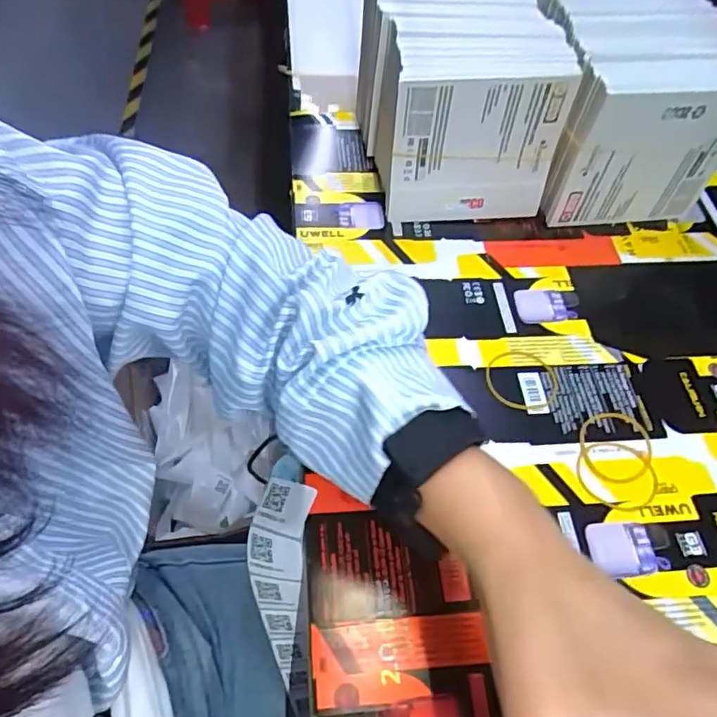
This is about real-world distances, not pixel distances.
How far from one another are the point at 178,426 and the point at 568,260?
0.621 m

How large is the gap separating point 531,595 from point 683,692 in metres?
0.049

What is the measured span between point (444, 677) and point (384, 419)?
148mm

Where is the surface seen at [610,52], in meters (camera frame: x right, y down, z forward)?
(0.173, -0.210, 0.396)

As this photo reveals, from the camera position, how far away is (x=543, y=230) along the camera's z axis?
46.1 cm

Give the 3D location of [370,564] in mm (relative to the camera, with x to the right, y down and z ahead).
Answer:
(7, 114, 308)

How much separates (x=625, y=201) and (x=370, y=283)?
292 millimetres

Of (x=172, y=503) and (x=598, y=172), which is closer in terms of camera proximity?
(x=598, y=172)

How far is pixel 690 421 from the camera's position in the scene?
0.371m

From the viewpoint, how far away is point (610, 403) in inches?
14.70

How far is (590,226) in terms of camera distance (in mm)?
464

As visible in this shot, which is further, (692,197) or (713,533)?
(692,197)

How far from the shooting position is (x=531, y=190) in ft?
1.462

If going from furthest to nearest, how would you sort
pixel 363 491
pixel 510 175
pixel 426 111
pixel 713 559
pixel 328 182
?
pixel 328 182 → pixel 510 175 → pixel 426 111 → pixel 713 559 → pixel 363 491

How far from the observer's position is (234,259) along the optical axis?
0.245 m

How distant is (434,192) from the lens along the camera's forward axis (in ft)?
1.443

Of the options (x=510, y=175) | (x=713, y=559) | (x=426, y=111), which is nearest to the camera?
(x=713, y=559)

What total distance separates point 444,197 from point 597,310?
143 millimetres

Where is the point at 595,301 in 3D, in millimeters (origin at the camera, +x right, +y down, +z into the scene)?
(173, -41, 418)

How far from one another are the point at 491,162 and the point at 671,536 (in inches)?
10.93

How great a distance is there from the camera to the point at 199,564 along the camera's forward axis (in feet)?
1.532

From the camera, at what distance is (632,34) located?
1.339 feet

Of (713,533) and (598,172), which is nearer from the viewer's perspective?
(713,533)
